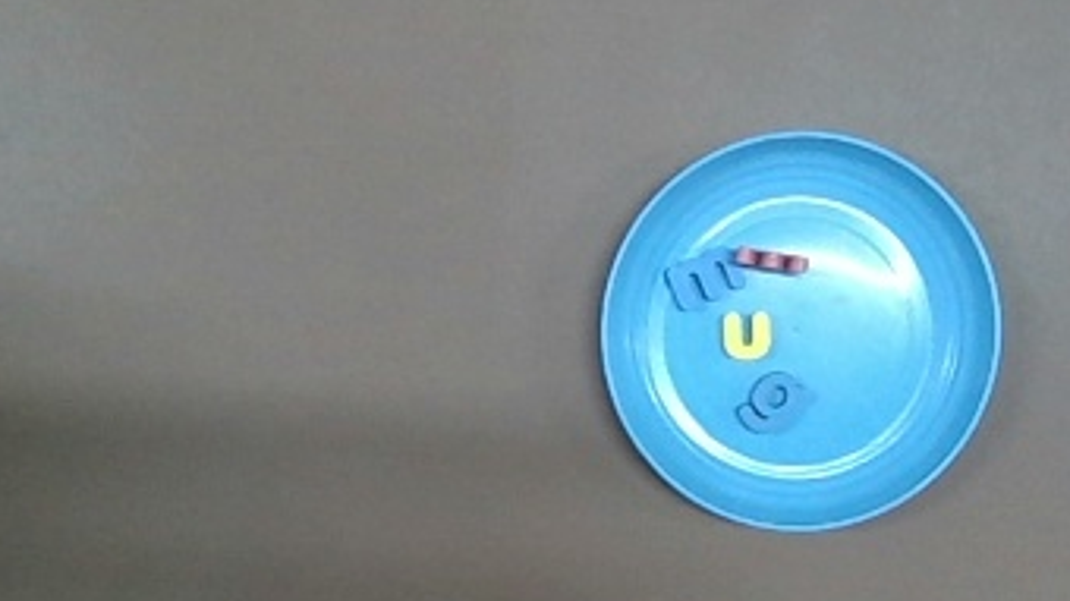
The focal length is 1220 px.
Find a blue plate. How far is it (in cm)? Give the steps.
Pixel: (898, 357)
Endpoints: (599, 331), (1002, 331)
Size in pixels = 1002 - 599 = 403 px
Actual size ≈ 20.0 cm
Depth = focal length × actual size / size in pixels = 1220 × 20.0 / 403 = 60.5 cm
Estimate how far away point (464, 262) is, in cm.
62.5
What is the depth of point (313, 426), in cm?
63.5
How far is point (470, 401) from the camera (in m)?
0.633
